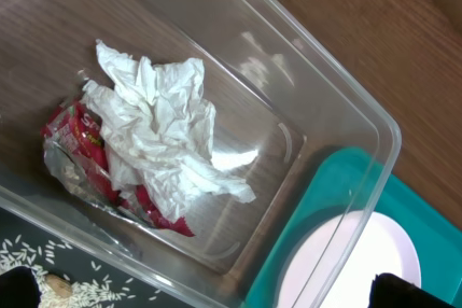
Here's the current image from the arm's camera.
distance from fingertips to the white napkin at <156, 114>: 0.189 m
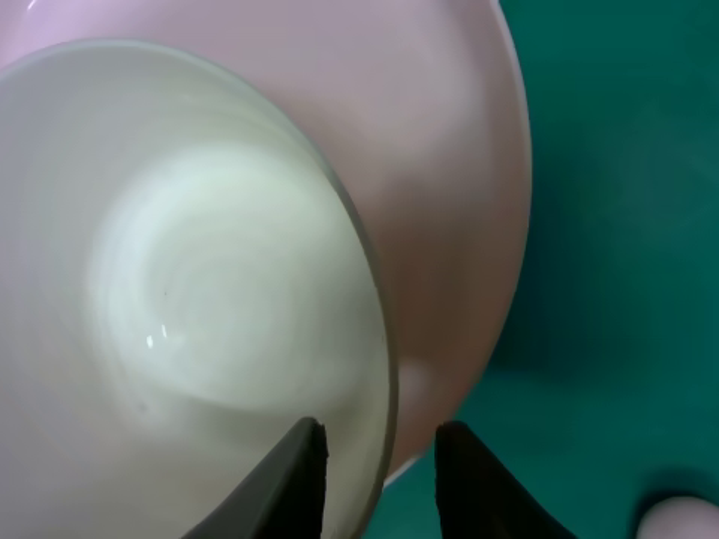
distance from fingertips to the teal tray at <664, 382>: 0.072 m
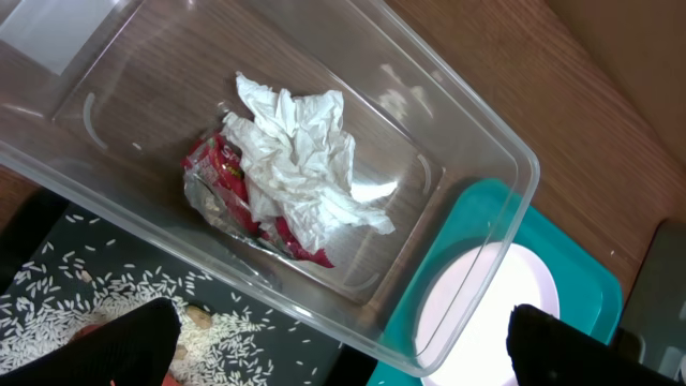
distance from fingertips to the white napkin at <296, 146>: 0.189 m
